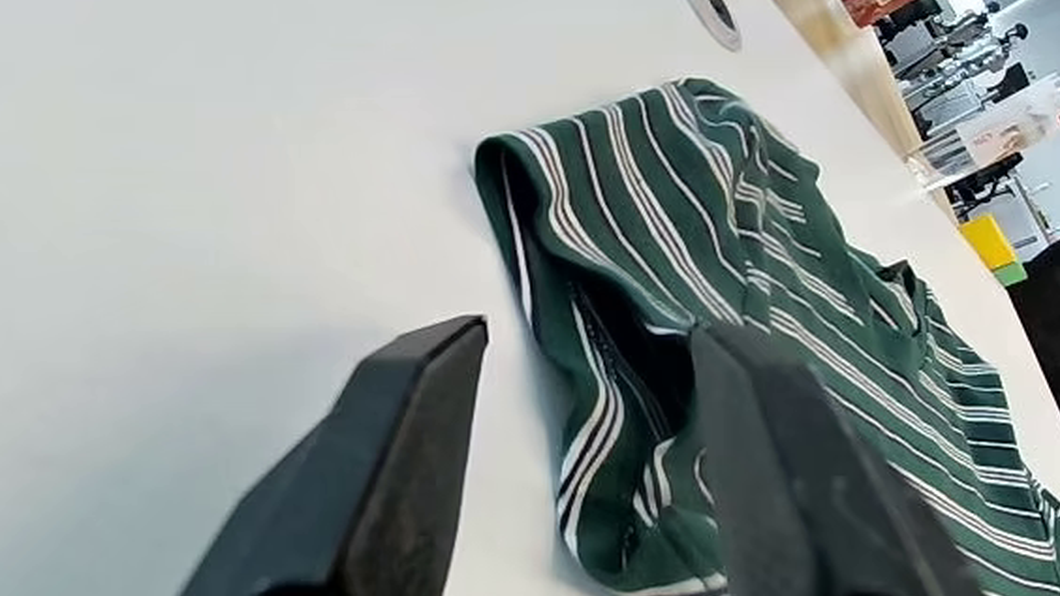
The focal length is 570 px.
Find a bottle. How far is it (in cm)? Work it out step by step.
Pixel: (1051, 104)
Edges: (1003, 103), (1025, 146)
Apparent span = √((1025 − 1003)² + (146 − 103)²) = 48 px
Physical span ≈ 5.3 cm
Depth = focal length × physical span ÷ apparent span = 570 × 5.3 ÷ 48 = 62.9 cm
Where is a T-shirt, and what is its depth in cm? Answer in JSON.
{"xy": [654, 215], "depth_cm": 18.3}
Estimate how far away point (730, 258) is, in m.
0.204
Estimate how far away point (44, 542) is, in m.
0.064
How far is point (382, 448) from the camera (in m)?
0.061
